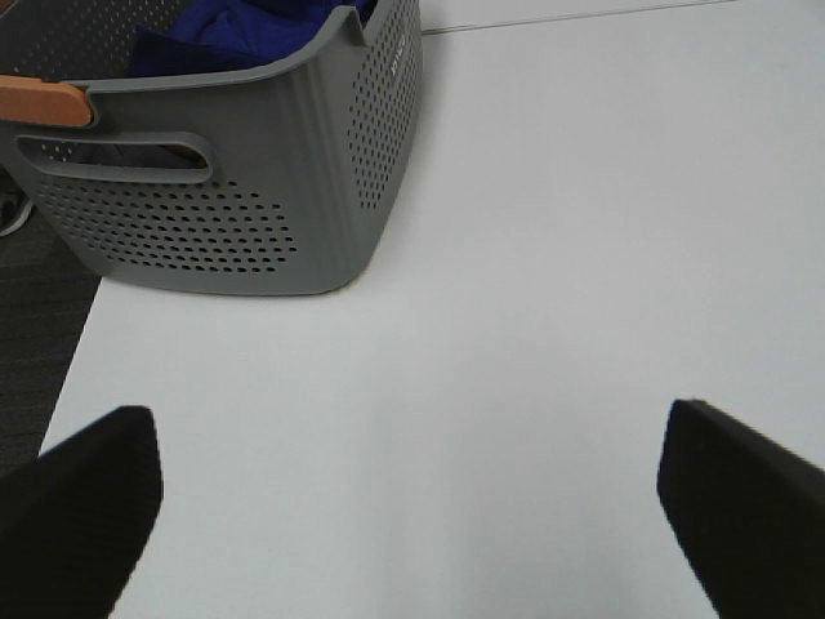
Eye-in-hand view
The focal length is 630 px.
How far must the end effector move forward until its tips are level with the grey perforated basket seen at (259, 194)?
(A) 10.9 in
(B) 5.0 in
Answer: (A)
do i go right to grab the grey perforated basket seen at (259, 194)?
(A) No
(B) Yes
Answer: (A)
